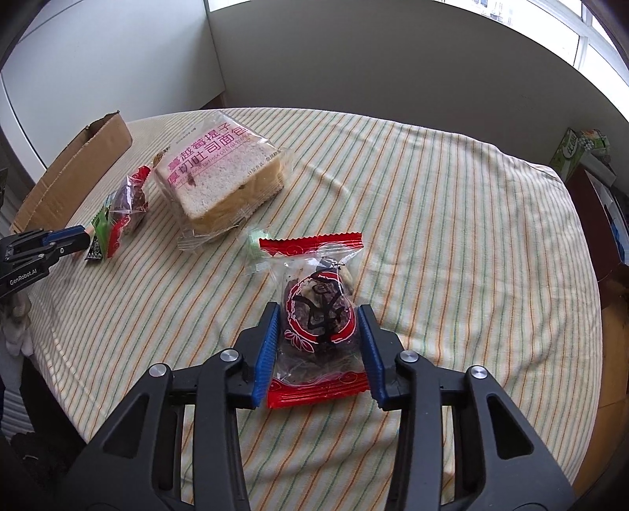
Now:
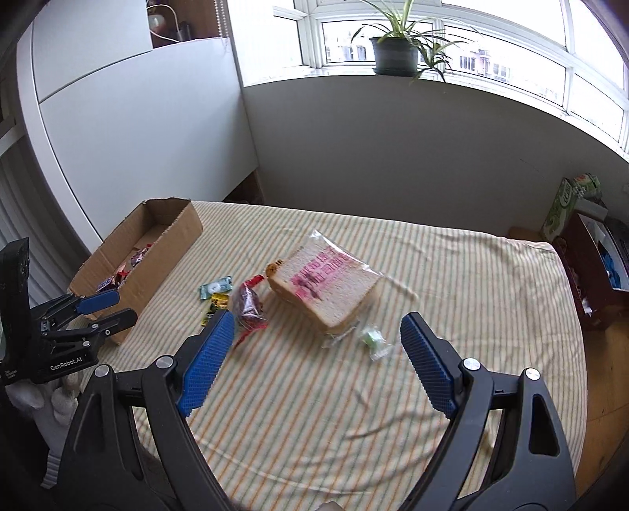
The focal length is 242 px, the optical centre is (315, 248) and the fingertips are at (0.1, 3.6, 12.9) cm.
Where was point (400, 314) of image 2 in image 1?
[314, 212]
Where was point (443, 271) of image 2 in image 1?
[396, 166]
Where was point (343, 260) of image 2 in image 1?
[235, 135]
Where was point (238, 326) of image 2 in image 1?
[110, 225]
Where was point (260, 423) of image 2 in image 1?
[112, 352]
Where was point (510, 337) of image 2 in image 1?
[501, 276]
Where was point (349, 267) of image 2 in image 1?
[240, 143]
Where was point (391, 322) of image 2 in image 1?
[297, 223]
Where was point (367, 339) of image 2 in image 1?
[247, 244]
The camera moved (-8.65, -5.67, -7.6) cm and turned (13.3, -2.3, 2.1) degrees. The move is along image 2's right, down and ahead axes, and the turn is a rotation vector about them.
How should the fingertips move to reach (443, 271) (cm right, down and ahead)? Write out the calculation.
Same point in image 1: (396, 166)
Lens distortion: too large to triangulate
Estimated depth ≈ 27.4 cm
Right of the camera ≈ 16.2 cm
Down from the camera ≈ 3.0 cm
From the fingertips = (right, down, depth) − fingertips = (16.2, 3.0, 27.4) − (0.1, 3.6, 12.9) = (16.1, -0.6, 14.5) cm
Between the fingers? no
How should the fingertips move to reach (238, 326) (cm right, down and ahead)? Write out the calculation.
Same point in image 1: (110, 225)
Lens distortion: too large to triangulate
Estimated depth ≈ 22.9 cm
Right of the camera ≈ -7.9 cm
Down from the camera ≈ 8.0 cm
From the fingertips = (right, down, depth) − fingertips = (-7.9, 8.0, 22.9) − (0.1, 3.6, 12.9) = (-8.0, 4.4, 10.0) cm
Between the fingers? no
